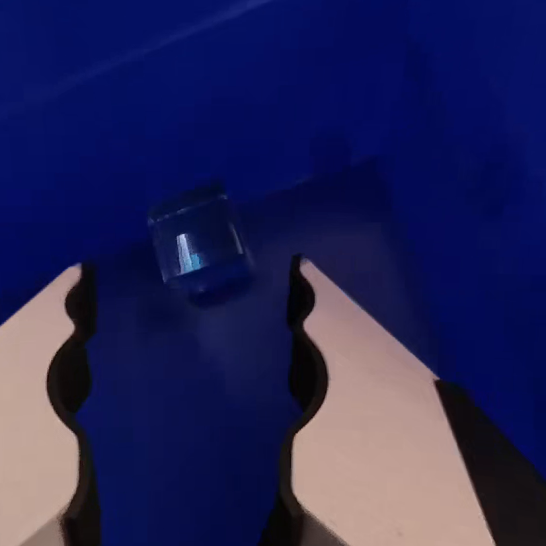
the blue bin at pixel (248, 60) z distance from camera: 4.7 in
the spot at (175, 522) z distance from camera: 6.2 in
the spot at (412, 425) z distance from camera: 3.4 in
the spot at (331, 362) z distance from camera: 3.8 in
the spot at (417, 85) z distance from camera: 5.3 in
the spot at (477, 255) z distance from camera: 5.0 in
